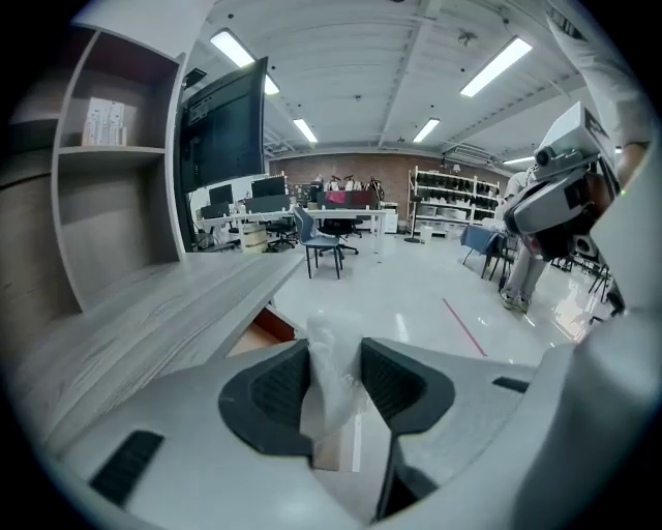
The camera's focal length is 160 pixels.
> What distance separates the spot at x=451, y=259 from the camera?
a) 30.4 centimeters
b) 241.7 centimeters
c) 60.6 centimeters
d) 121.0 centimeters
b
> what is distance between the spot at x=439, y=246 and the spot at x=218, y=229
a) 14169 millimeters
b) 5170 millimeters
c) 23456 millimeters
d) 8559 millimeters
b
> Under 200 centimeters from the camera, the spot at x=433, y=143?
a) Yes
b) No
b
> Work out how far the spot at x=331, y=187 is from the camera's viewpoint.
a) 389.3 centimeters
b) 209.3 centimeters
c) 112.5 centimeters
b
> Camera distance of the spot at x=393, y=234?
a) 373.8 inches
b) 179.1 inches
b
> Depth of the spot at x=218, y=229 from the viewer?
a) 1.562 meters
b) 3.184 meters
b
